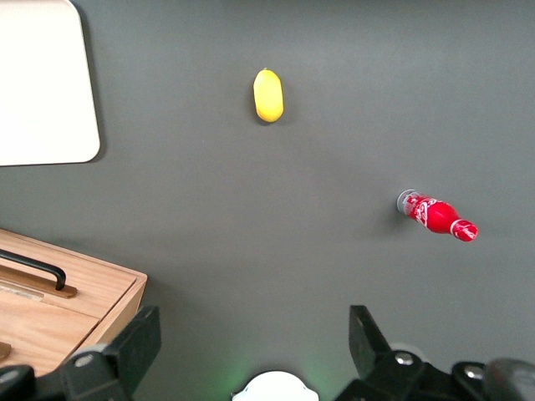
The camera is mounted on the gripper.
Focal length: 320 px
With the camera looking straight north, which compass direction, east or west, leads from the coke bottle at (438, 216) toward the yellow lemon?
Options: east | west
west
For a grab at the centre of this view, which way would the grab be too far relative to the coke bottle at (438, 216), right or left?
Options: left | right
left
